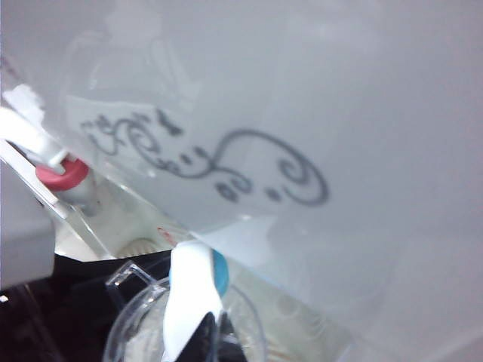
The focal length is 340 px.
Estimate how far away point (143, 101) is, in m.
0.076
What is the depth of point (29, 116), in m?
0.148
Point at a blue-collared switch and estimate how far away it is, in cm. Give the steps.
Location: (194, 289)
Endpoints: (169, 298), (222, 304)
Apparent span = √((222 - 169)² + (304 - 298)²) = 53 px
True span ≈ 1.8 cm
Distance from the camera = focal length · true span / apparent span = 340 · 1.8 / 53 = 11.5 cm
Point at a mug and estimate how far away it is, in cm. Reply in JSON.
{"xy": [144, 325], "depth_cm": 20.0}
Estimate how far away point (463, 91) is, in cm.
3.5
